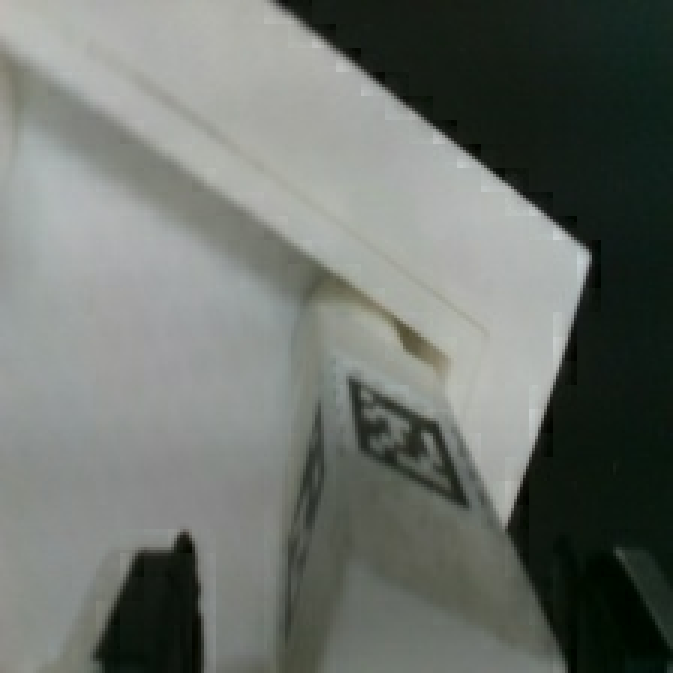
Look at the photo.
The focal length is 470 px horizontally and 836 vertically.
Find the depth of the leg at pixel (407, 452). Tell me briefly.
0.082 m or so.
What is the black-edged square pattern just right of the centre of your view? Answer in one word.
Marker
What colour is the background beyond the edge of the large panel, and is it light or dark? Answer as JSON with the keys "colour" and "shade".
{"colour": "black", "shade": "dark"}
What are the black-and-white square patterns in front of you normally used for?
They are normally used to let a camera identify and track the position of an object.
